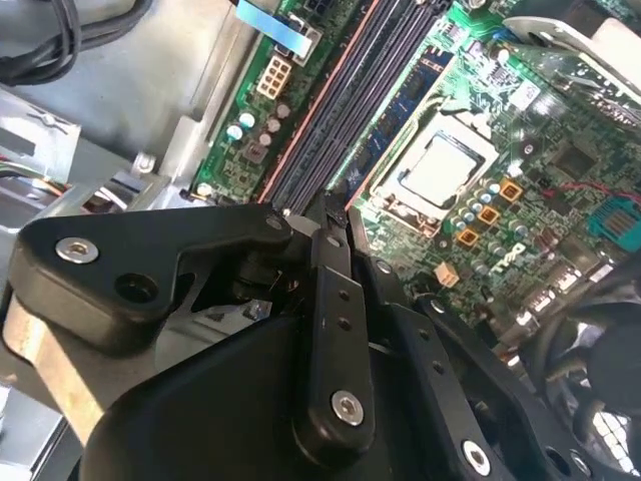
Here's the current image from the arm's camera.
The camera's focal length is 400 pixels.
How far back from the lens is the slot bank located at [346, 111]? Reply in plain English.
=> The depth of the slot bank located at [346, 111] is 20.7 centimetres.
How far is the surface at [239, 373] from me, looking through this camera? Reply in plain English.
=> The surface at [239, 373] has a depth from the camera of 6.8 centimetres.
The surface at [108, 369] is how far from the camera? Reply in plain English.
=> The range from the camera to the surface at [108, 369] is 6.5 centimetres.
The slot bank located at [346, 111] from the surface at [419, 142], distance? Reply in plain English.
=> Measured in 3D, the distance from the slot bank located at [346, 111] to the surface at [419, 142] is 4.5 centimetres.
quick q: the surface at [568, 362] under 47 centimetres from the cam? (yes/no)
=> yes
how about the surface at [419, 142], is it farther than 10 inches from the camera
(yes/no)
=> no
